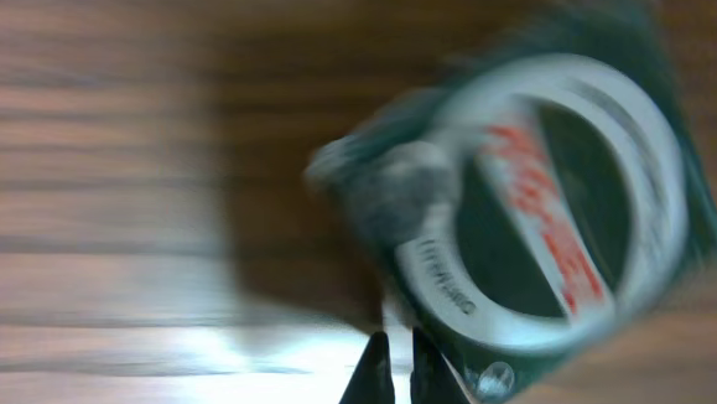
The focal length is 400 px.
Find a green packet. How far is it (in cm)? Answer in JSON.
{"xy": [515, 186], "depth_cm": 8.6}
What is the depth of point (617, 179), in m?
0.090
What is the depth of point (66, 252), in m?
0.086
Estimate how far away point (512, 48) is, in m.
0.085
